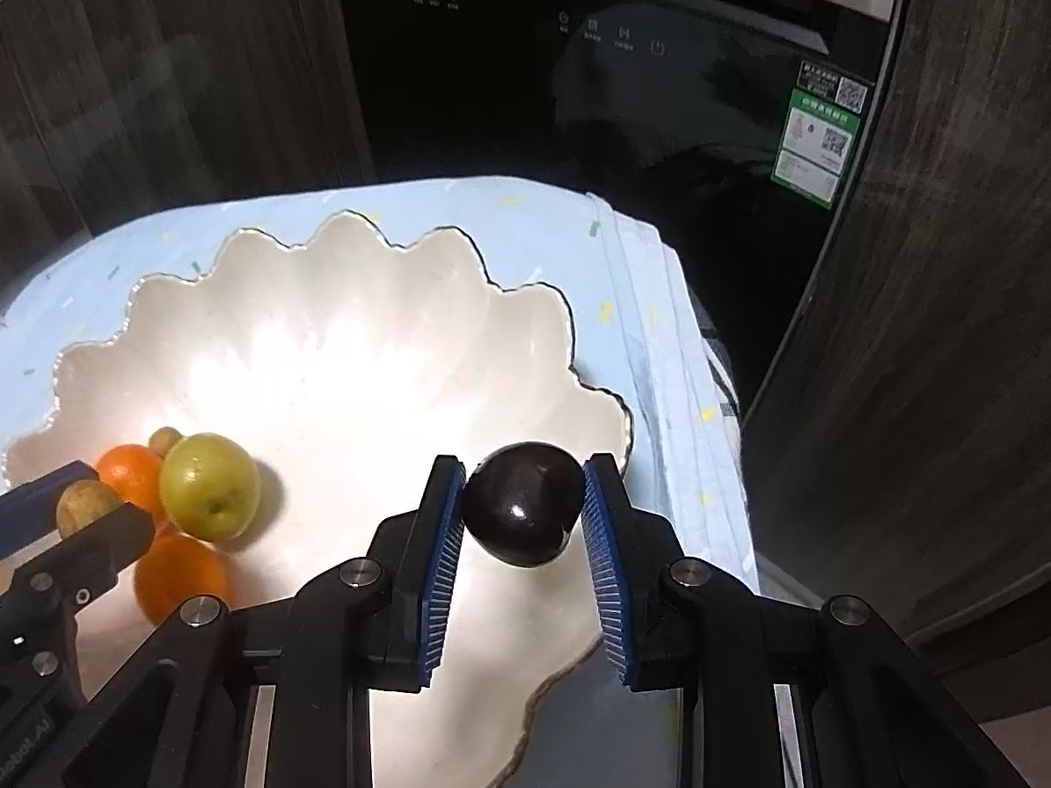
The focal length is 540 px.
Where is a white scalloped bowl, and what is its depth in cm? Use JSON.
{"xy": [346, 354], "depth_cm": 26.7}
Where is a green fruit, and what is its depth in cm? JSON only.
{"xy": [208, 485], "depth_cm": 18.3}
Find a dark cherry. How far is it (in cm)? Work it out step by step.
Pixel: (521, 501)
Opposite edges: (469, 477), (575, 524)
Size in the image = sqrt((575 - 469)^2 + (524 - 477)^2) = 116 px
Physical size ≈ 2.4 cm
Depth = focal length * physical size / size in the image = 540 * 2.4 / 116 = 11.2 cm
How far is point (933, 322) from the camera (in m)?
0.26
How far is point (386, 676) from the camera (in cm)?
6.2
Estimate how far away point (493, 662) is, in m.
0.16
